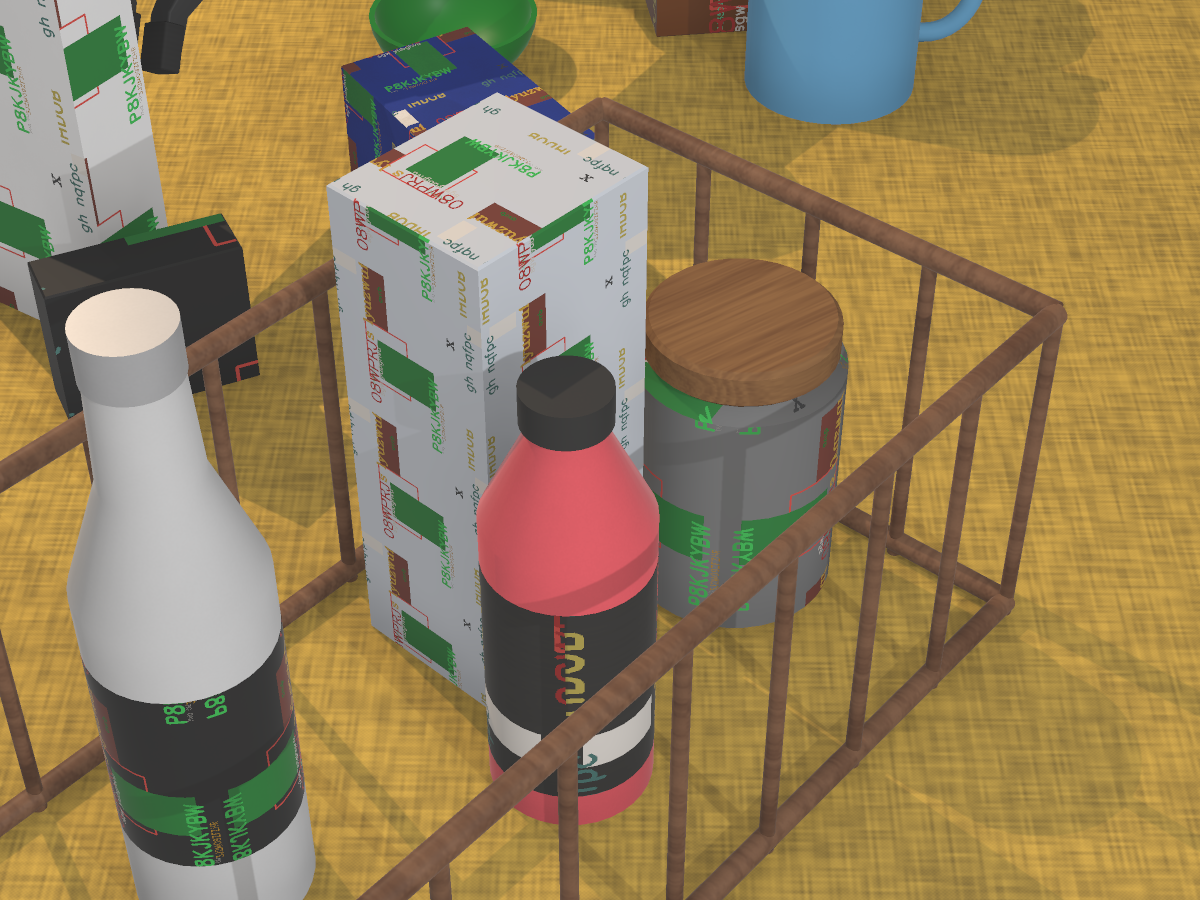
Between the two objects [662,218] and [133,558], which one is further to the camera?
[662,218]

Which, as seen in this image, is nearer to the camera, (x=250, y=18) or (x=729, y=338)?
(x=729, y=338)

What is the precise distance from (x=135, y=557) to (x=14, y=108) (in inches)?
13.39

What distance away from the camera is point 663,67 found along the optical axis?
1099 millimetres

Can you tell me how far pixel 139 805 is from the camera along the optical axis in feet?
2.096

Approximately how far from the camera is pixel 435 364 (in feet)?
2.180

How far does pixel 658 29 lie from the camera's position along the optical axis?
3.673 ft

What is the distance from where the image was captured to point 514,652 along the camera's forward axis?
0.667 metres

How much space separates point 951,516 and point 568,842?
200 mm

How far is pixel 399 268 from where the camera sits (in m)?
0.652

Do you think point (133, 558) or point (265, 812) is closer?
point (133, 558)

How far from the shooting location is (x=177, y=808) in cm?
63.3

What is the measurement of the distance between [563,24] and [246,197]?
226 millimetres

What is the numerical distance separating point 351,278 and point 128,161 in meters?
0.235

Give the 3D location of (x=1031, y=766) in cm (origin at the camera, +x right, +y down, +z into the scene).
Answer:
(15.2, 11.2, 73.4)

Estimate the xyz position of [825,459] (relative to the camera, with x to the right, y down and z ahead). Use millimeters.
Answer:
(81, 3, 743)

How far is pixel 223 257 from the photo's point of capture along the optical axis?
0.856m
